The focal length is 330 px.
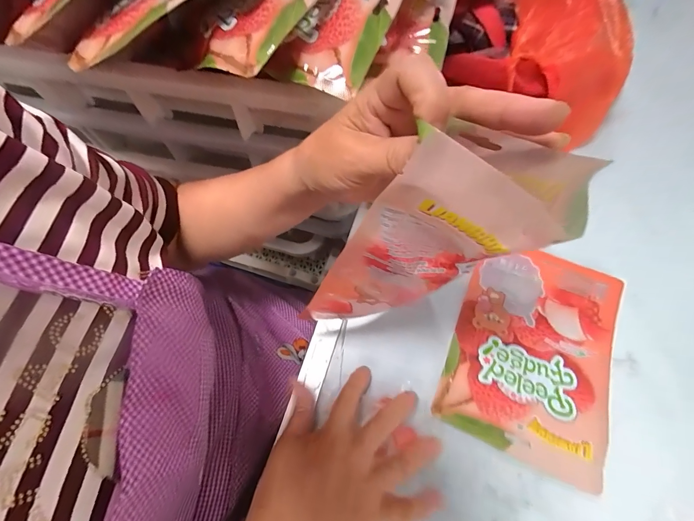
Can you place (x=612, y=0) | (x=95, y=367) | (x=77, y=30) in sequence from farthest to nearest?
(x=612, y=0) → (x=77, y=30) → (x=95, y=367)

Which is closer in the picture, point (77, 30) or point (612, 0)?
point (77, 30)

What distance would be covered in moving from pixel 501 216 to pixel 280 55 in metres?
0.22

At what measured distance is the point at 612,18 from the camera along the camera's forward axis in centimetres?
42.0

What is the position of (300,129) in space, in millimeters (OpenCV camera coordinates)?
(-47, -133, 332)

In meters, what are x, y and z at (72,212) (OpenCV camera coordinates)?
(-0.157, -0.027, 0.187)

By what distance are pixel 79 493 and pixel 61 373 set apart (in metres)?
0.06

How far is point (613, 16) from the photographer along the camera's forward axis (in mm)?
420

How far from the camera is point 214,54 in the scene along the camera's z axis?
9.26 inches

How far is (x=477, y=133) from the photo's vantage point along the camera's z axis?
0.556 ft

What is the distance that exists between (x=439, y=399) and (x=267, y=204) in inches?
9.49

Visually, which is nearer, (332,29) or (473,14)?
(332,29)

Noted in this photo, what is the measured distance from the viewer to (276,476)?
0.791ft

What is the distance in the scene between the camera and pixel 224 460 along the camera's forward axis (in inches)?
11.40

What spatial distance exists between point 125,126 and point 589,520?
0.60 metres

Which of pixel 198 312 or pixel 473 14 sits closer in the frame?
pixel 198 312

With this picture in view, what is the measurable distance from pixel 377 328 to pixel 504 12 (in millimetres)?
442

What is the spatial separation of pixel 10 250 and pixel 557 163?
27.7cm

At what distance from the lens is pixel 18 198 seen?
16.5cm

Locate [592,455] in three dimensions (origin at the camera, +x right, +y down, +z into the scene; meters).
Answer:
(0.220, 0.175, 0.292)

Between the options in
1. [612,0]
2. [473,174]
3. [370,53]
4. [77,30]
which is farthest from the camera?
[612,0]

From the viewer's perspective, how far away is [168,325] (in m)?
0.22

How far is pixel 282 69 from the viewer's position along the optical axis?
10.23 inches
